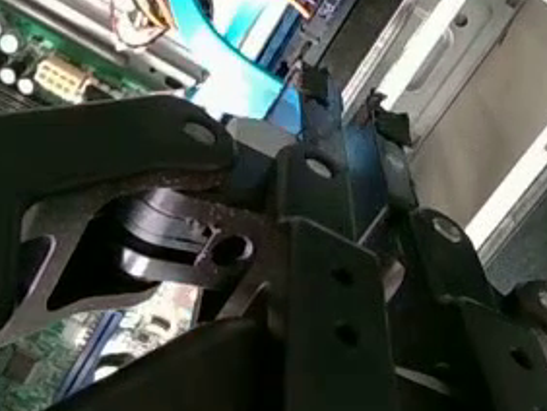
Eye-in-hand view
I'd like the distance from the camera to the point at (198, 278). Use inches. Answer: Roughly 4.4 in.
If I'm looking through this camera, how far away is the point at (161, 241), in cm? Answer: Roughly 10.9 cm.
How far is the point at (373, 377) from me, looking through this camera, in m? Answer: Roughly 0.080 m.
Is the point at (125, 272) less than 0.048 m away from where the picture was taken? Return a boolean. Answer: False
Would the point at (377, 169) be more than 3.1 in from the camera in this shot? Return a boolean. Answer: True
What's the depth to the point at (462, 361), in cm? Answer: Roughly 9.6 cm.
